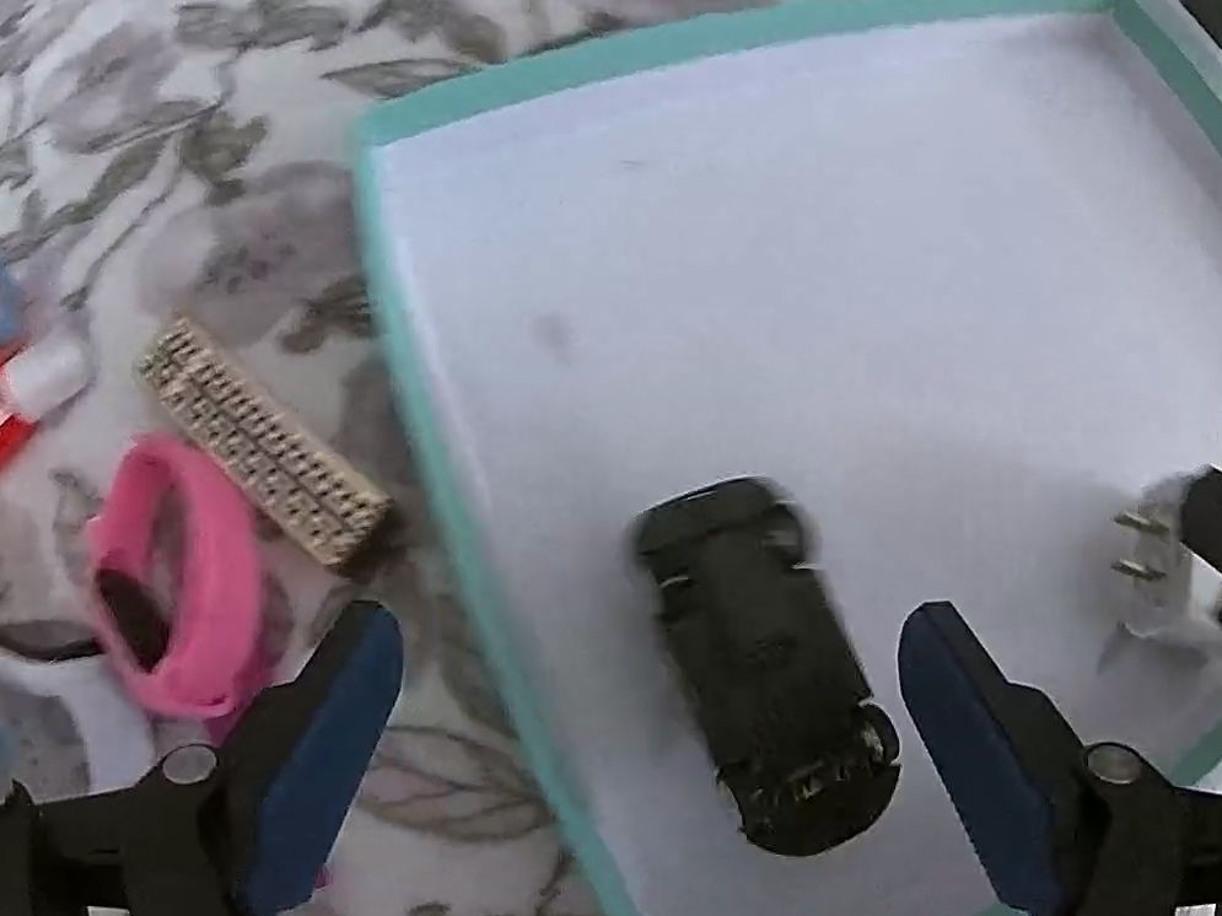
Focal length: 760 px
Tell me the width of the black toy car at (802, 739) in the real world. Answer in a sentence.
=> The physical width of the black toy car at (802, 739) comes out to 3.1 centimeters.
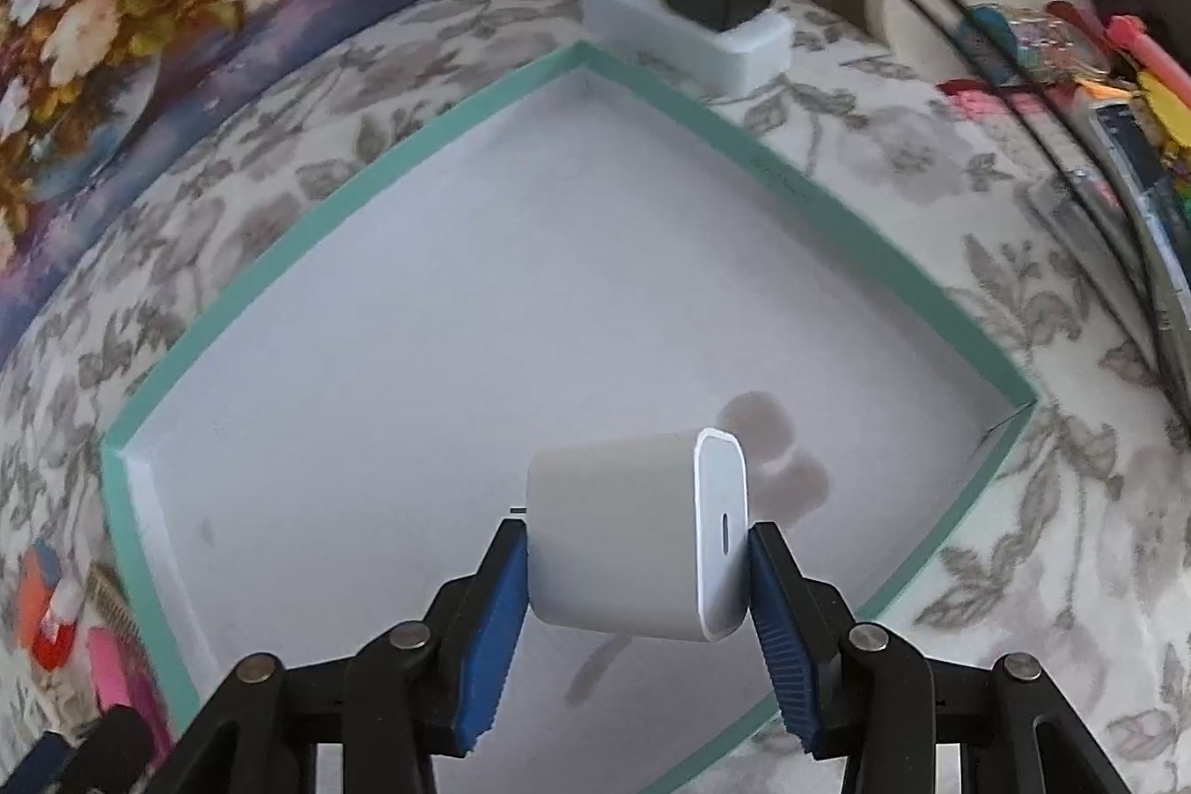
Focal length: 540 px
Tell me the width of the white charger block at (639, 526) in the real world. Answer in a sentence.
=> The physical width of the white charger block at (639, 526) comes out to 4.5 centimeters.
